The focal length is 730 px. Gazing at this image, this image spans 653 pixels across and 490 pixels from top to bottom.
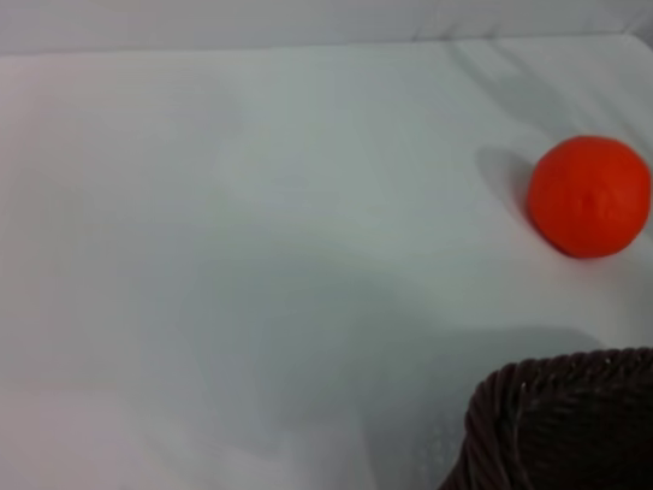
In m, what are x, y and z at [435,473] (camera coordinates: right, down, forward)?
(0.050, 0.104, 0.330)

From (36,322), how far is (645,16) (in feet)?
2.466

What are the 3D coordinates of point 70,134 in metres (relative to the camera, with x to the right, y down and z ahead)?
(-0.124, -0.054, 0.363)

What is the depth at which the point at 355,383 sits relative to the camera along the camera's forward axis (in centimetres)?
34.2

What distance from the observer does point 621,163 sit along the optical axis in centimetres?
47.4

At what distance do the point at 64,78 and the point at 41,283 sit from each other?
0.133m

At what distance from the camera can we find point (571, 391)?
0.875 feet

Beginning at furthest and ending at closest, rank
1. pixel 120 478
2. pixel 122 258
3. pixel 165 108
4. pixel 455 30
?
1. pixel 455 30
2. pixel 165 108
3. pixel 122 258
4. pixel 120 478

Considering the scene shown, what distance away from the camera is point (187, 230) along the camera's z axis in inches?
13.99

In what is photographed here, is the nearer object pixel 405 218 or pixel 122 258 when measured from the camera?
pixel 122 258

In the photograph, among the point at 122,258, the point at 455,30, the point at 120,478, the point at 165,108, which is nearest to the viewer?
the point at 120,478

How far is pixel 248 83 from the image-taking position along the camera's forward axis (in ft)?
1.497

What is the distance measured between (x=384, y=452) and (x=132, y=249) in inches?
5.71

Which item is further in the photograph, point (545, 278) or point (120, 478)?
point (545, 278)

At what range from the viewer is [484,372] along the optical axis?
38.6 cm

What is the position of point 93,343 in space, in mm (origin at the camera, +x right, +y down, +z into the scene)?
(-93, 40, 295)

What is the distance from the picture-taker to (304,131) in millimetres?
450

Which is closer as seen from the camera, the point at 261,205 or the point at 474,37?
the point at 261,205

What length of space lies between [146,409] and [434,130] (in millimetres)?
312

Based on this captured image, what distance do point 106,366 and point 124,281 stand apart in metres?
0.044

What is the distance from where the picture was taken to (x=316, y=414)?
1.052 ft

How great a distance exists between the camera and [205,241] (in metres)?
0.356

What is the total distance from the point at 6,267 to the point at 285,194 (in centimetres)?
15.4
